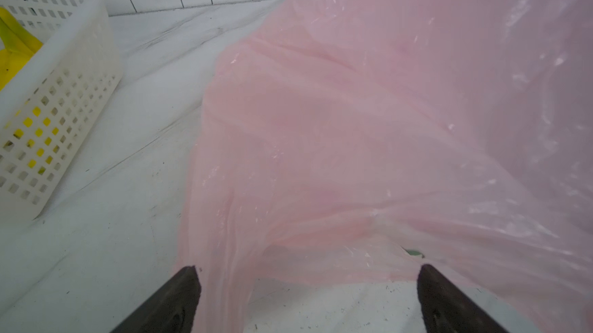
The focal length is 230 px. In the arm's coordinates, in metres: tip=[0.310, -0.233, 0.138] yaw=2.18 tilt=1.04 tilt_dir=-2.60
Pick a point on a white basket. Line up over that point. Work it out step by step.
White basket: at (57, 6)
Where the gripper would land: (283, 288)
Gap right in the image ≈ -0.282 m
Gap up in the image ≈ 0.272 m
Image right, in the arm's axes = (cos(yaw), sin(yaw)) = (cos(2.18), sin(2.18)) = (-0.572, 0.820)
Image up, in the arm's axes = (-sin(yaw), cos(yaw)) = (-0.820, -0.572)
Move = gap right · image right + gap up · image up = -0.282 · (-0.572, 0.820) + 0.272 · (-0.820, -0.572) = (-0.062, -0.387) m
Target = tip + move = (0.310, -0.233) + (-0.062, -0.387) = (0.248, -0.620) m
Length of the move = √((-0.062)² + (-0.387)²) = 0.392 m
Lined up before moving (within 0.02 m)? 0.392 ≥ 0.02, so no
